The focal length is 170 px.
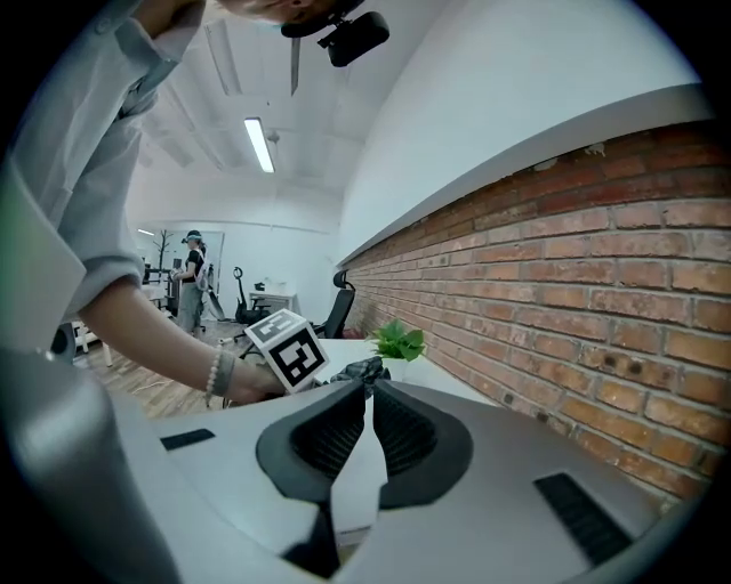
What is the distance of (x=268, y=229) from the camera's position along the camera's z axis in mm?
3450

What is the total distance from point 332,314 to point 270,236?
2.882 meters

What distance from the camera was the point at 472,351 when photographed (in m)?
0.525

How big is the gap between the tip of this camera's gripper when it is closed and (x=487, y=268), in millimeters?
590

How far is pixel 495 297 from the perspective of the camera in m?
0.471

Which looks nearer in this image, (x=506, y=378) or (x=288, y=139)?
(x=506, y=378)

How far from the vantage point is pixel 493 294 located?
1.561 ft

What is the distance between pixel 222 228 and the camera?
315.1 centimetres

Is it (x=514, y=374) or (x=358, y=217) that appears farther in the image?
(x=358, y=217)

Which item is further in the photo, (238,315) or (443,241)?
(238,315)

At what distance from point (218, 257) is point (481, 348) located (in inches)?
187.81

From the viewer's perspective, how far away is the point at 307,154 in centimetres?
249.4

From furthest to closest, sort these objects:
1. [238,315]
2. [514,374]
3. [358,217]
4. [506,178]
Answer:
[238,315], [358,217], [506,178], [514,374]

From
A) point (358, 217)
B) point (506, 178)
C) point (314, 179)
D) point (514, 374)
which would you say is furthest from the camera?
point (314, 179)

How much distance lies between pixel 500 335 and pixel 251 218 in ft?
14.818

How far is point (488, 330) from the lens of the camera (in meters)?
0.479

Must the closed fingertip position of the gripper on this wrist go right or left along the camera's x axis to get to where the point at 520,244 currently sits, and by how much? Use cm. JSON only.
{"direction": "right", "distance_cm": 45.4}

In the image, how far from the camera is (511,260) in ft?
1.392

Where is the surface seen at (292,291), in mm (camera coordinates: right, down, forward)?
(-1668, 35, 3718)

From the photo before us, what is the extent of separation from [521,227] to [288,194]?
431.5 cm

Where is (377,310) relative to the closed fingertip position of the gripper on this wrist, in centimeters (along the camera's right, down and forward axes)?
(10.0, 13.0, 138.1)

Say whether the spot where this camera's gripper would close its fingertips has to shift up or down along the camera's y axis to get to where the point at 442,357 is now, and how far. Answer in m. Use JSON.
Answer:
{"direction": "down", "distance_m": 0.232}

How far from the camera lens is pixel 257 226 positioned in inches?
132.72

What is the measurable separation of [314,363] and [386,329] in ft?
1.298

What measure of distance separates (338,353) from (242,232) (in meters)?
4.012

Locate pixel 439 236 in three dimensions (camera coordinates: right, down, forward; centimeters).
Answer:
(34.7, -25.6, 77.1)

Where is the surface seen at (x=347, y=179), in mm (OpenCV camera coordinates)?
(-397, -2314, 3240)
